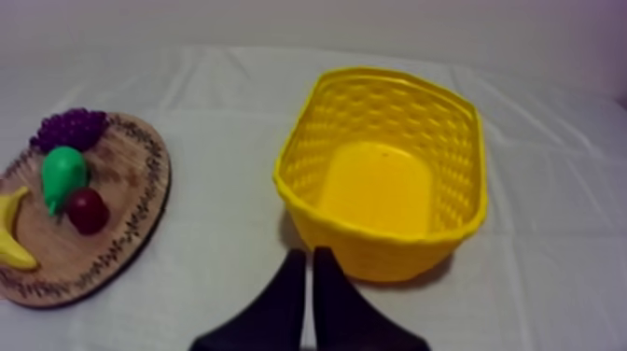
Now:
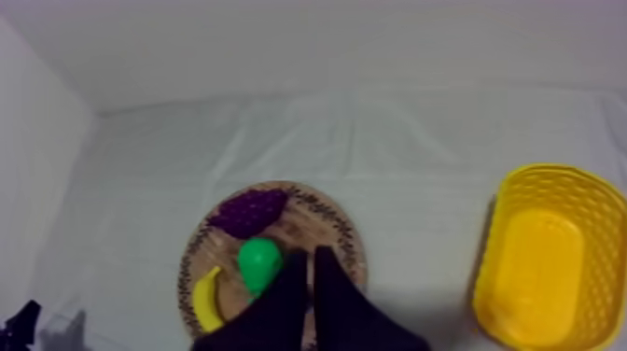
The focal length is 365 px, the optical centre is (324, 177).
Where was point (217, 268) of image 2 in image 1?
[25, 189]
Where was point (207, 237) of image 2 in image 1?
[25, 163]
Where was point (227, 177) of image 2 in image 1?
hidden
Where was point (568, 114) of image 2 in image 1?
hidden
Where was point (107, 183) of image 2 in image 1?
out of view
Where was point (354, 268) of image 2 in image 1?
[155, 184]
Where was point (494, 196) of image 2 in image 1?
hidden
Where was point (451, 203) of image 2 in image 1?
[273, 135]
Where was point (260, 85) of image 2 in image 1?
[116, 43]
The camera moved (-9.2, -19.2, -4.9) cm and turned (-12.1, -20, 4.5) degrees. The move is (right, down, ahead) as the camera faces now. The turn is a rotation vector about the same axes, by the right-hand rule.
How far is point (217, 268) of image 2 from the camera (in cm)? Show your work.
Match in image 1: (25, 189)
Lens distortion: too large to triangulate
Depth by eye ≈ 53.8 cm
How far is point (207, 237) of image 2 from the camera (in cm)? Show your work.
Match in image 1: (25, 163)
Lens distortion: too large to triangulate
Depth by eye ≈ 57.2 cm
